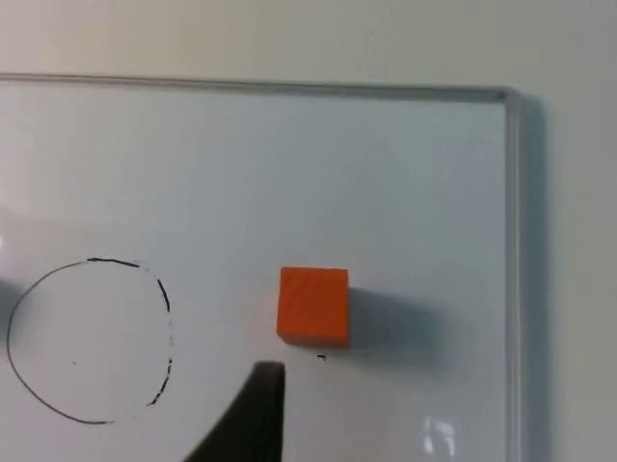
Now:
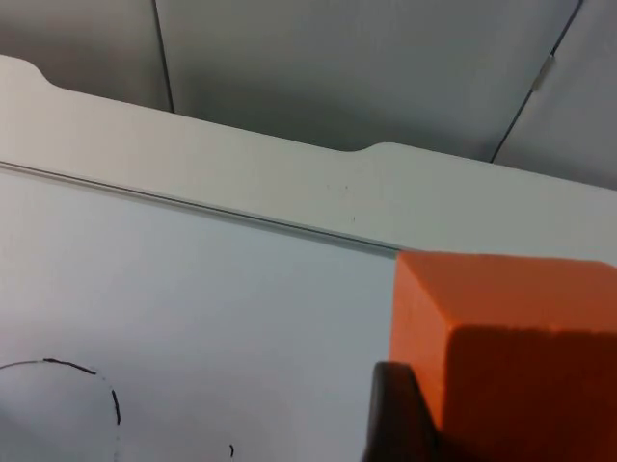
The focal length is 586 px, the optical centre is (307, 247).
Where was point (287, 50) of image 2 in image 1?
out of view
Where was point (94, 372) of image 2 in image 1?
[138, 265]
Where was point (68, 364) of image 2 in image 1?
[112, 261]
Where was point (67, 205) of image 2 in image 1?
[84, 104]
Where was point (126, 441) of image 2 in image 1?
[178, 326]
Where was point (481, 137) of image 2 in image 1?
out of view
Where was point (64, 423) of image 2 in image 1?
[117, 316]
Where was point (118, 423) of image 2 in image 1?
[168, 311]
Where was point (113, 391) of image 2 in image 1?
[158, 280]
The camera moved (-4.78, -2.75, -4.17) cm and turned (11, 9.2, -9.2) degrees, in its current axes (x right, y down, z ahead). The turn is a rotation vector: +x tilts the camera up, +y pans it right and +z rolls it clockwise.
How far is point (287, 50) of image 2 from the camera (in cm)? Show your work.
Same point in image 1: out of view, so can't triangulate
Estimated depth ≈ 61.9 cm
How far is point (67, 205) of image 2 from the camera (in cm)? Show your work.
Same point in image 1: (84, 104)
Lens distortion: small
Without the rotation = (84, 104) rotated by (-11, -9.2, 9.2) degrees = (-3, 170)
Disparity in x = -3 − 67 = -70 px
Pixels from centre = -3 − 307 = -310 px
Depth = (focal length × move right − pixels from centre × move ahead) ÷ disparity = (586 × (-4.78) − (-310) × (-4.17)) ÷ (-70) = (-2801.08 − 1292.7) ÷ (-70) = -4093.78 ÷ (-70) = 58.5 cm
